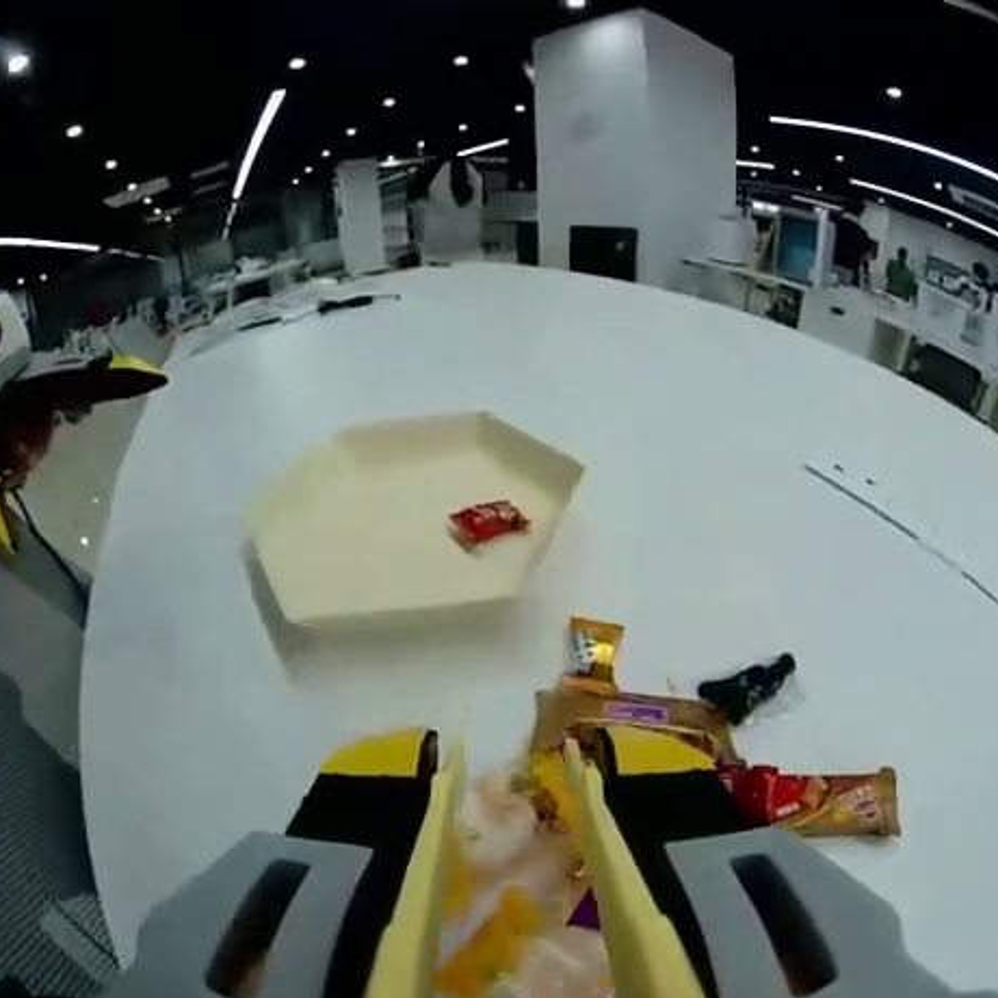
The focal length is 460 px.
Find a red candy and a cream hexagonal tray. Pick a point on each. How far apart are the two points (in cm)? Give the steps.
Red candy: at (477, 524), depth ≈ 27.0 cm
Cream hexagonal tray: at (347, 529), depth ≈ 29.1 cm
Gap across the image ≈ 9.0 cm
Depth gap = 29.1 - 27.0 = 2.1 cm
Straight-line distance = sqrt(gap across the image^2 + depth gap^2) = sqrt(9.0^2 + 2.1^2) = 9.2 cm
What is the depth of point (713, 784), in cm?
7.4
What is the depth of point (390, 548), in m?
0.28
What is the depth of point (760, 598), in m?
0.24
